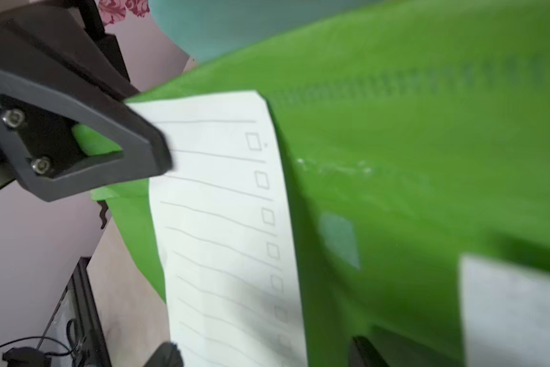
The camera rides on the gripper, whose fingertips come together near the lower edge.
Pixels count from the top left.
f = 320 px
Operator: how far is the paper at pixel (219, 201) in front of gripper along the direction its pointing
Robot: 26 millimeters.
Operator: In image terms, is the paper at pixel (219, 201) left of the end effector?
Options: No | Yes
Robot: Yes
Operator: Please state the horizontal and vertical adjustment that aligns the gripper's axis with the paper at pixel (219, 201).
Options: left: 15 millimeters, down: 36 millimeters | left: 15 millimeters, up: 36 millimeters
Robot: left: 15 millimeters, up: 36 millimeters
